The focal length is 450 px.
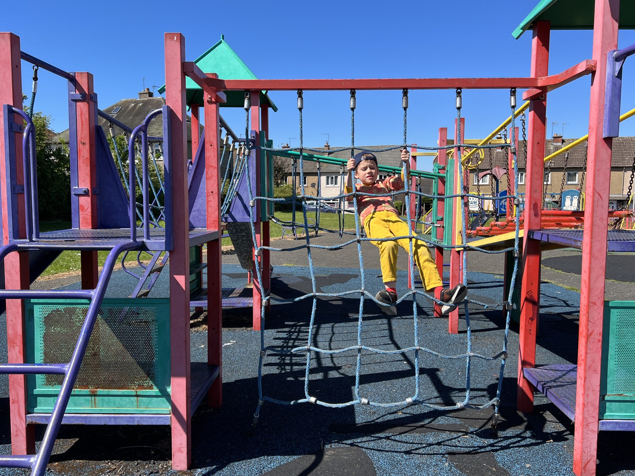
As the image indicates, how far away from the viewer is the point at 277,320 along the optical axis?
556 centimetres

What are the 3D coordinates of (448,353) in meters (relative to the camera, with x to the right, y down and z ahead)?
(1.24, 1.10, 4.30)

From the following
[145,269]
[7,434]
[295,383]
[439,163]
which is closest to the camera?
[7,434]

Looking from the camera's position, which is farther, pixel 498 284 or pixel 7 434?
pixel 498 284

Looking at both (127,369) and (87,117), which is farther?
(87,117)

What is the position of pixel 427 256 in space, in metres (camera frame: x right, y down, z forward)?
(0.79, 0.14, 3.27)

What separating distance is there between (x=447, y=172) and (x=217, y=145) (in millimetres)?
3559

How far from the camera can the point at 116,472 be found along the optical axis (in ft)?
7.63

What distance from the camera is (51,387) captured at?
7.83 ft

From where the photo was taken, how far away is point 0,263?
247cm

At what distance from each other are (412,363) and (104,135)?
3.16 metres

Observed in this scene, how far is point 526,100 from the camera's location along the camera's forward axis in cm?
284

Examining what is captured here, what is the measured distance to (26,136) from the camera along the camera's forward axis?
87.2 inches

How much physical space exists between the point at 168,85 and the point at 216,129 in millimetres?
740

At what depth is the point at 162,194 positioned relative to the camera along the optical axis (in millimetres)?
9571

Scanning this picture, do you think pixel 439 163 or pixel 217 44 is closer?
pixel 217 44

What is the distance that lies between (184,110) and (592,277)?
2232 mm

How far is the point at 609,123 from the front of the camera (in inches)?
83.9

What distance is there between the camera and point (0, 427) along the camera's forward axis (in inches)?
111

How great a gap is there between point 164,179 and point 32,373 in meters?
1.03

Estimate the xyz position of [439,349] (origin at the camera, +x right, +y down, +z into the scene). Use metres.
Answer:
(1.20, 1.09, 4.44)

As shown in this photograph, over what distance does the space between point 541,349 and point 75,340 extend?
13.3 ft

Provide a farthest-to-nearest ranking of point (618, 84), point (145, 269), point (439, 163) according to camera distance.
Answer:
point (439, 163), point (145, 269), point (618, 84)
